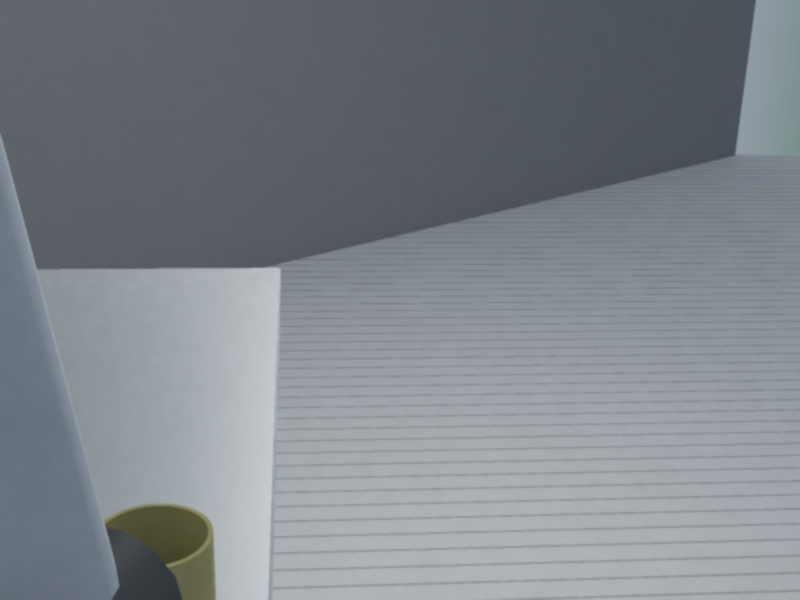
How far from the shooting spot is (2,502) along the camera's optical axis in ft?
1.51

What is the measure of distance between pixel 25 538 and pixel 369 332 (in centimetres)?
281.9

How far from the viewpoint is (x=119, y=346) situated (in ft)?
3.87

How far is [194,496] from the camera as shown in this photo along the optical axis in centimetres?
91.4

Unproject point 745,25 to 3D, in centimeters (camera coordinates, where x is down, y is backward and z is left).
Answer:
(-118.9, -504.7, -149.7)

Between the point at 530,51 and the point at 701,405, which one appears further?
the point at 530,51

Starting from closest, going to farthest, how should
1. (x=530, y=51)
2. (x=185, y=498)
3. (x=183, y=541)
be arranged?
1. (x=183, y=541)
2. (x=185, y=498)
3. (x=530, y=51)

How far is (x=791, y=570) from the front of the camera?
2.25 m

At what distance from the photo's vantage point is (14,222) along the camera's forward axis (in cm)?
44.9

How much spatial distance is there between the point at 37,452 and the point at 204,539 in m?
0.29

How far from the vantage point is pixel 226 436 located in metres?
1.01

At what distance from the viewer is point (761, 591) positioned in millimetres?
2182

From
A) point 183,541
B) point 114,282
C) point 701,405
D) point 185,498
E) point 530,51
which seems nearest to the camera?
point 183,541

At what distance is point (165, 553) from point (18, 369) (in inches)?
13.08

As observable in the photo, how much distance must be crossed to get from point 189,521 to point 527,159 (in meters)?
3.78

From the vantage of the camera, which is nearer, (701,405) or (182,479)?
(182,479)

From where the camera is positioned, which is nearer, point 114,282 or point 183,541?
point 183,541

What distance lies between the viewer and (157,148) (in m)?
3.38

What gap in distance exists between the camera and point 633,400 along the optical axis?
9.588 feet

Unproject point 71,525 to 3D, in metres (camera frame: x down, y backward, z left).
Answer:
(0.092, -0.476, 0.134)

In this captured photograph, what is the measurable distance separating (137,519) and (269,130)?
2.96 m

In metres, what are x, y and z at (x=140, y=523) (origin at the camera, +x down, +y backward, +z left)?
(0.142, -0.741, 0.165)

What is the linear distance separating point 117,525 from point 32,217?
262.6cm
